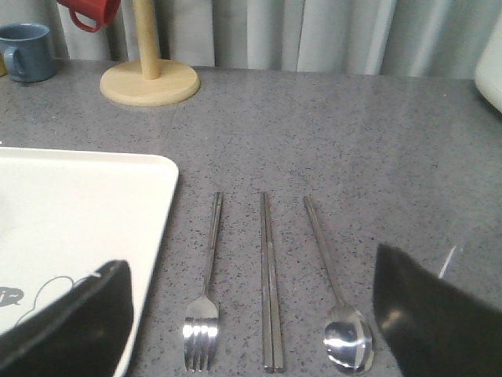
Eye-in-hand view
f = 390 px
Reading the camera's view from left to right, is the gripper reached after the spoon at (347, 333)? no
Picture this frame reflected across its horizontal center line. On which side of the fork at (201, 317), left or right, does the spoon at (347, 333) land? right
If the left half of the photo were blacked out, could you still see the part of the white plate at (79, 211)? no
